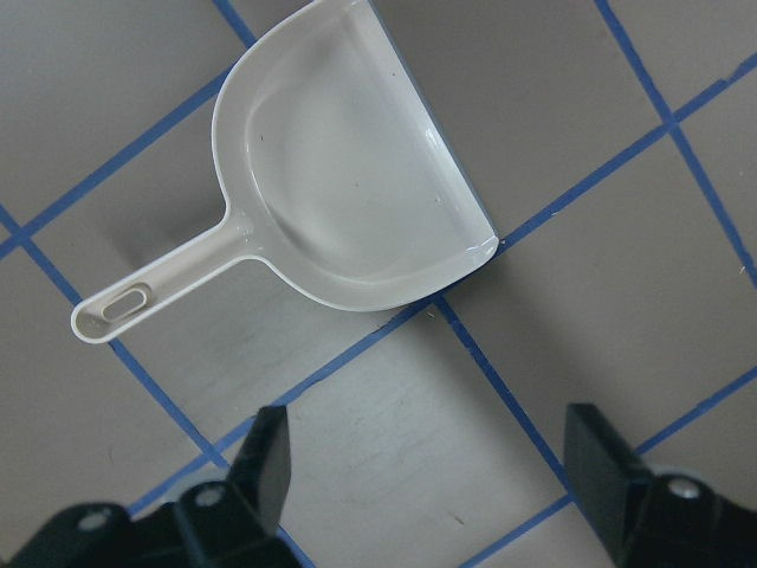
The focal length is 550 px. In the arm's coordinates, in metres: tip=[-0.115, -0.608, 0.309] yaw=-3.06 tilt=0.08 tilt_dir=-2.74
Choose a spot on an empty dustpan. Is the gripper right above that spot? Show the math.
Empty dustpan: at (343, 178)
Where the gripper would land: (382, 264)
Offset right in the image ≈ -0.029 m
Offset up in the image ≈ 0.071 m
Image right, in the arm's axes = (cos(yaw), sin(yaw)) = (cos(-3.06), sin(-3.06)) = (-0.997, -0.082)
Image up, in the arm's axes = (-sin(yaw), cos(yaw)) = (0.082, -0.997)
Move = offset right × image right + offset up × image up = -0.029 × (-0.997, -0.082) + 0.071 × (0.082, -0.997) = (0.035, -0.068) m
Target = tip + move = (-0.115, -0.608) + (0.035, -0.068) = (-0.080, -0.676) m
Length of the move = √(0.035² + (-0.068)²) = 0.076 m
Lined up (within 0.02 m)? 0.076 ≥ 0.02, so no
